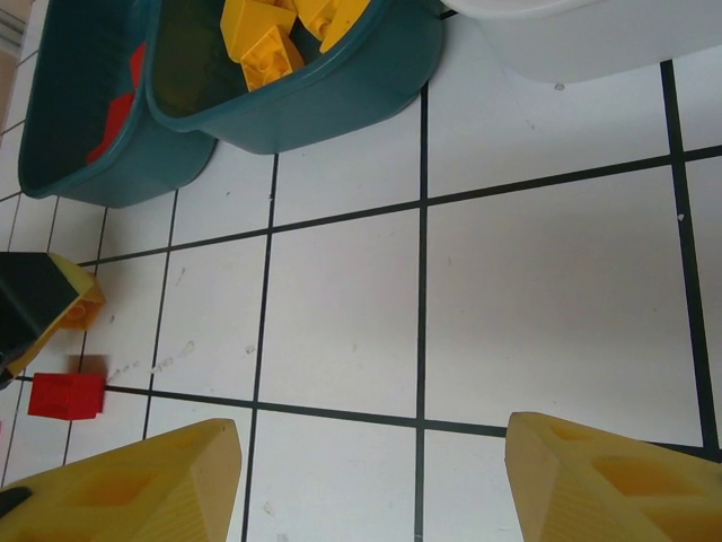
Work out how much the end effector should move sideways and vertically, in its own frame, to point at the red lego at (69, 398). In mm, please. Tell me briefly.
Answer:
Move 209 mm left and 144 mm down.
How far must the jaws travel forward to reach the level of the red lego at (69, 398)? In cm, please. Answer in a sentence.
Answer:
Depth-wise, along the approach, the red lego at (69, 398) lies in front of the fingers by 17.2 cm.
